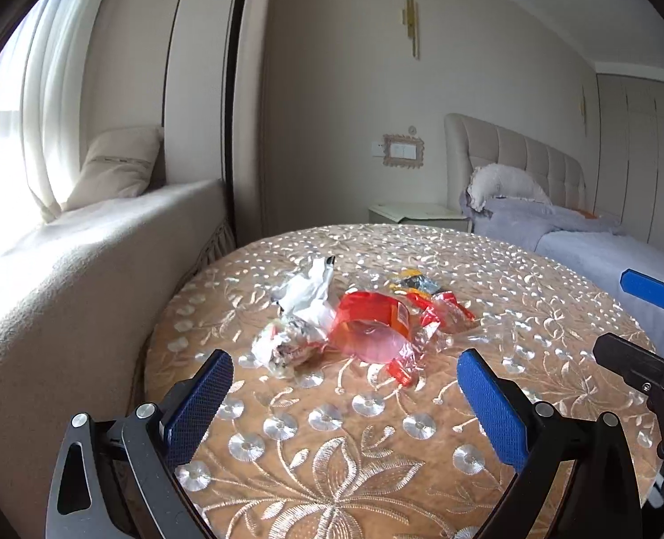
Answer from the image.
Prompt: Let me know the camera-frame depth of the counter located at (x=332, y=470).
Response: 14 centimetres.

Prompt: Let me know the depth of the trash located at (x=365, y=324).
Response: 22 centimetres.

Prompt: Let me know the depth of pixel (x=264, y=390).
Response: 20 centimetres.

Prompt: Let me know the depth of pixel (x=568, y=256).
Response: 80 centimetres.

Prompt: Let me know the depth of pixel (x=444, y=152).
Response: 152 centimetres.

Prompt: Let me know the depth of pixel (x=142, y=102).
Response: 77 centimetres.

